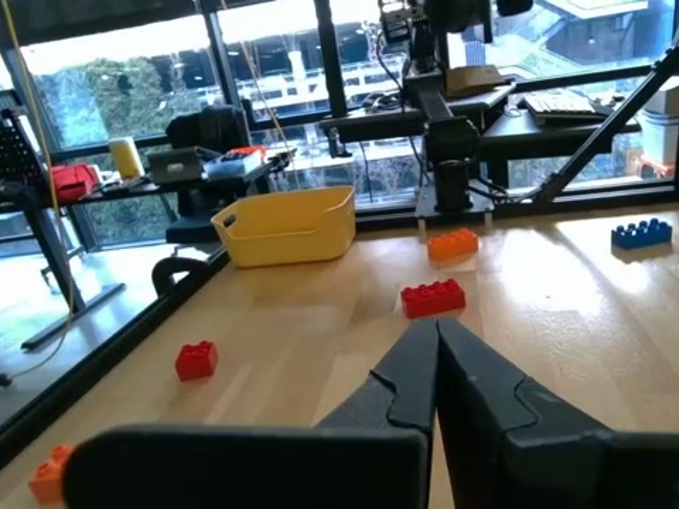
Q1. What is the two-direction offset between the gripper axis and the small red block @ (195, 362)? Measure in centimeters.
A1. 20 centimeters to the left / 19 centimeters down

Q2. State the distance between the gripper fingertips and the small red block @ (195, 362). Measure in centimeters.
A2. about 39 centimeters

